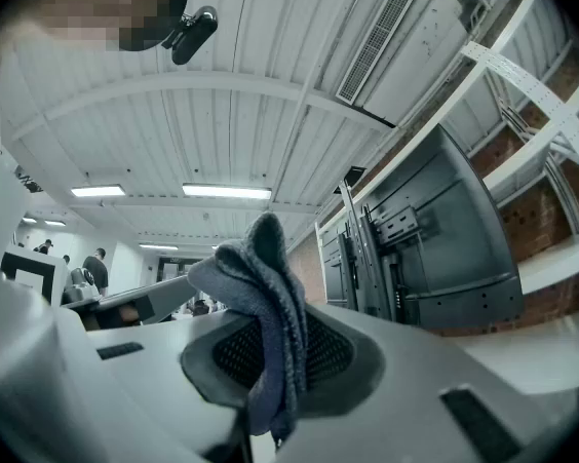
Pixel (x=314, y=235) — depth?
11.0 ft or so.
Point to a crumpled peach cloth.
I don't see any crumpled peach cloth in this image.
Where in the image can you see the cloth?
(x=267, y=317)
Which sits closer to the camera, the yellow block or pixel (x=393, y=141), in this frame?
I can't spot any yellow block.
